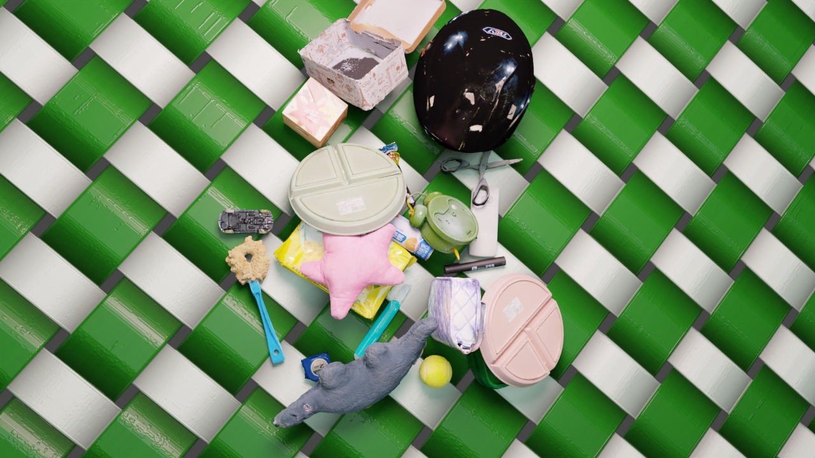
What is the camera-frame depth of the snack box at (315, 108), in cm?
116.5
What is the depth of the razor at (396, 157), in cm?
120.9
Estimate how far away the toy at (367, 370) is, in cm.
111.6
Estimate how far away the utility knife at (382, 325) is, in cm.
118.5
